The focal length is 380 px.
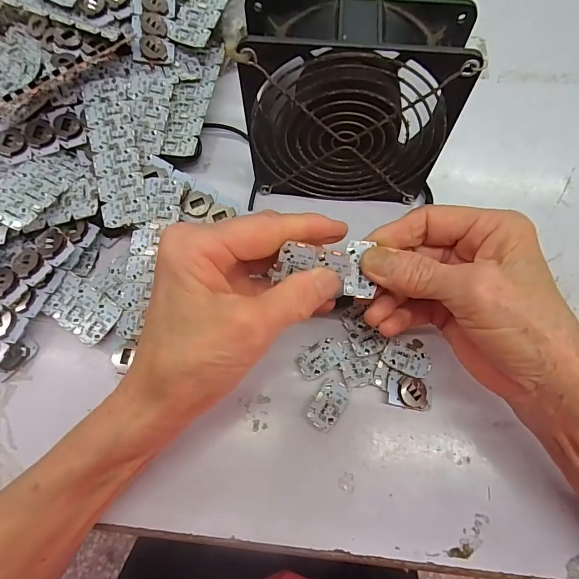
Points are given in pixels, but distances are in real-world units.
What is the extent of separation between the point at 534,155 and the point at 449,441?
23.6 centimetres

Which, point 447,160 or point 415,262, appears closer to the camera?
point 415,262

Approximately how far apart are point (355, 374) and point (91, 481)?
0.15 metres

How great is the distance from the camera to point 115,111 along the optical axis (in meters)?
0.27

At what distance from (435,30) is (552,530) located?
0.28 meters

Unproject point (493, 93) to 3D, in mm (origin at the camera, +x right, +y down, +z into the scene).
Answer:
(175, -167, 323)

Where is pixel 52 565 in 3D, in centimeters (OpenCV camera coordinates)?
(-11.3, 13.2, 18.4)

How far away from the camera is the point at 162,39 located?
0.28 metres

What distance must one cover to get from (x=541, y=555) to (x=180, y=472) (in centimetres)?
20.4

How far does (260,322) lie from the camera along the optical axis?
6.23 inches

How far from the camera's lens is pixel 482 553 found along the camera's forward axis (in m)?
0.20

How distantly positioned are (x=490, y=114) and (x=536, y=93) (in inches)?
1.95

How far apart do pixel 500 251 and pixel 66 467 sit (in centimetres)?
21.6

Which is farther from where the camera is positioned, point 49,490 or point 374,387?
point 374,387

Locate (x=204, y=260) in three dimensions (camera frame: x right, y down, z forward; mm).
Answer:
(-35, -12, 161)

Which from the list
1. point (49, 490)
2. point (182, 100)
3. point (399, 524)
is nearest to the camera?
point (49, 490)

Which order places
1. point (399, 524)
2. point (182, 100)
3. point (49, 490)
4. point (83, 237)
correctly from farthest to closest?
1. point (182, 100)
2. point (83, 237)
3. point (399, 524)
4. point (49, 490)

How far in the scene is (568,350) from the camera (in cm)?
15.5

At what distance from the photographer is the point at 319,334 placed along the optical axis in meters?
0.24

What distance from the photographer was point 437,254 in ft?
0.68

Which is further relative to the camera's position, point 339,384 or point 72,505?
point 339,384

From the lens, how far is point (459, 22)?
0.19 metres

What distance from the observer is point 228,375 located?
16.1 centimetres
